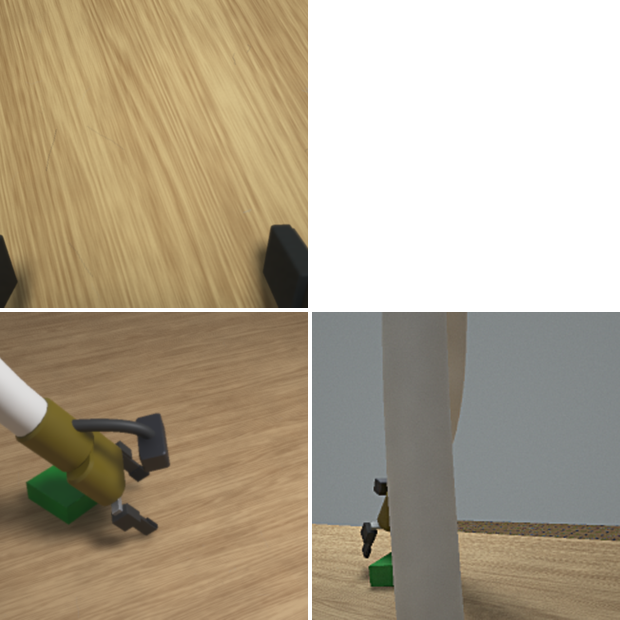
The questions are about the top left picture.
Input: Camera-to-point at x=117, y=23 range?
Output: about 13.4 centimeters
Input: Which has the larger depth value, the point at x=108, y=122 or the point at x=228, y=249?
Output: the point at x=108, y=122
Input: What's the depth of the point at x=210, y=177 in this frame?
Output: about 10.8 centimeters
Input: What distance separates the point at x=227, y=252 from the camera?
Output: about 10.0 centimeters
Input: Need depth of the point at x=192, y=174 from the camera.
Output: about 11.0 centimeters
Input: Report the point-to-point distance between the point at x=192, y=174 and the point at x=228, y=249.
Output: about 3.0 centimeters
